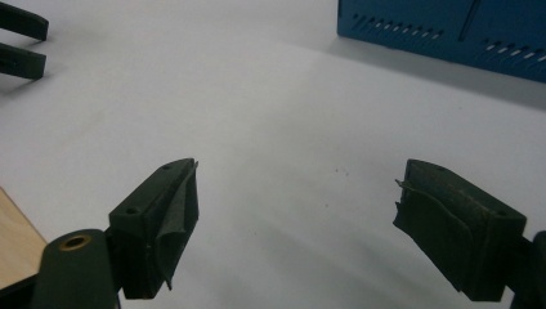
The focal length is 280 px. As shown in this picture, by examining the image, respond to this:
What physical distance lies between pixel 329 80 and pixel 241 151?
0.08m

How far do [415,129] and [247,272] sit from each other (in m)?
0.12

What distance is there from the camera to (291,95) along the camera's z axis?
0.612 feet

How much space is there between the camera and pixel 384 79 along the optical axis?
185mm

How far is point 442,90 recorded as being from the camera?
0.564 feet

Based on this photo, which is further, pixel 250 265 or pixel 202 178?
pixel 202 178

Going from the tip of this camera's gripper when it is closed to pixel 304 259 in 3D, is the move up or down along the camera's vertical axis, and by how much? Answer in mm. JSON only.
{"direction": "down", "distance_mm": 37}

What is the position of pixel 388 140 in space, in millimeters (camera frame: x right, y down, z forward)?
(64, -8, 154)

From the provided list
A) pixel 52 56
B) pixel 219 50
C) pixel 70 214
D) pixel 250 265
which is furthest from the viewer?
pixel 52 56

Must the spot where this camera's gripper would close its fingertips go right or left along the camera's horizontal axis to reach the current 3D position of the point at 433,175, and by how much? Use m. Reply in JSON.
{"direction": "right", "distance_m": 0.038}

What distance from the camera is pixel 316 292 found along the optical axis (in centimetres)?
11.4

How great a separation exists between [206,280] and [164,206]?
0.07 meters

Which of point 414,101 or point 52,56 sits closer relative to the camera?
point 414,101

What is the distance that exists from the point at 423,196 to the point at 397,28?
0.15m

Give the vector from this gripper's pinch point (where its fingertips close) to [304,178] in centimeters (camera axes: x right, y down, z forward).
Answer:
(0.8, 0.4, 3.5)

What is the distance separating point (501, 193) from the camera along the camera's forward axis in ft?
0.42

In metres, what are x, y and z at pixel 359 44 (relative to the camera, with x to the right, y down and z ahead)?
(0.067, -0.085, 0.212)

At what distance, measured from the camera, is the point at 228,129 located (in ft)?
0.58

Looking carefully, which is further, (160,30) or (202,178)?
(160,30)

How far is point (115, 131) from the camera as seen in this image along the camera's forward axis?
189 mm

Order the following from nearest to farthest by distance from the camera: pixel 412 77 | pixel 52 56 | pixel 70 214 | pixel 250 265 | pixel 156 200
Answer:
pixel 156 200
pixel 250 265
pixel 70 214
pixel 412 77
pixel 52 56

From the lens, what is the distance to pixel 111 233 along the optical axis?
6.5cm

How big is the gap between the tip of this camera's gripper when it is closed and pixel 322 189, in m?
0.04

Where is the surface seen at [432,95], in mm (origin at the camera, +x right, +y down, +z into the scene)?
(98, -37, 170)

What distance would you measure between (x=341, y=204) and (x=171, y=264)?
8.7 cm

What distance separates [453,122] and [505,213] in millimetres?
110

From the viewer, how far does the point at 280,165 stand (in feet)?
0.51
